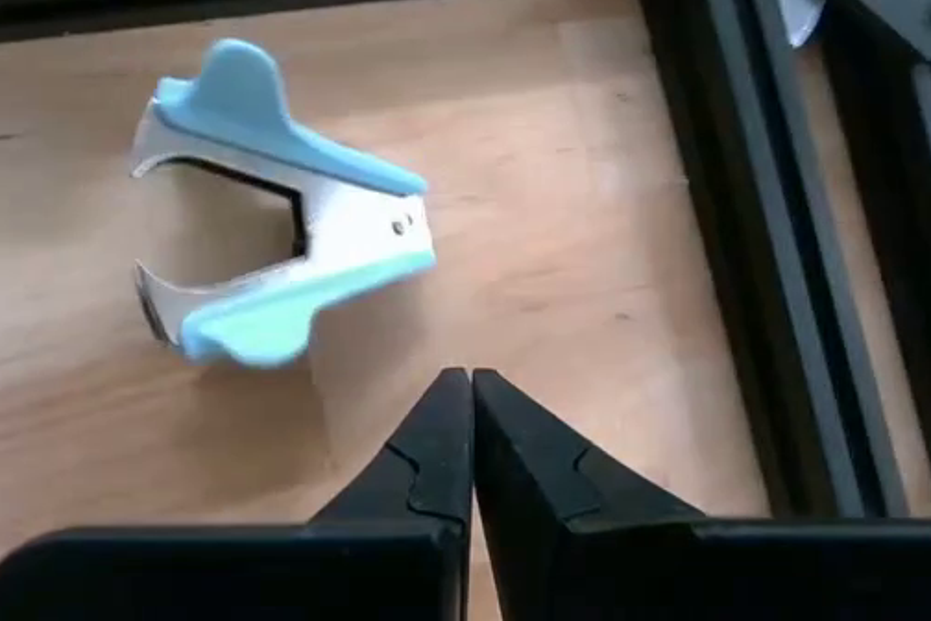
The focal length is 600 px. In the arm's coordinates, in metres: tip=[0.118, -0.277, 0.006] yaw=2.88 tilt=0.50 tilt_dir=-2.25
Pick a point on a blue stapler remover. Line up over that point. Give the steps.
Blue stapler remover: pixel (217, 122)
Spot straight below the gripper: (448, 383)
Gap right in the picture: about -0.046 m
Gap up in the picture: about 0.044 m
Picture right, in the arm's axes = (cos(yaw), sin(yaw)) = (cos(2.88), sin(2.88)) = (-0.966, 0.259)
Picture up, in the arm's axes = (-sin(yaw), cos(yaw)) = (-0.259, -0.966)
Move = gap right * picture right + gap up * picture up = -0.046 * (-0.966, 0.259) + 0.044 * (-0.259, -0.966) = (0.033, -0.054) m
New position = tip + move = (0.118, -0.277) + (0.033, -0.054) = (0.151, -0.331) m
Distance to move = sqrt(0.033^2 + (-0.054)^2) = 0.063 m
Lined up already (within 0.02 m)? 0.063 >= 0.02, so no
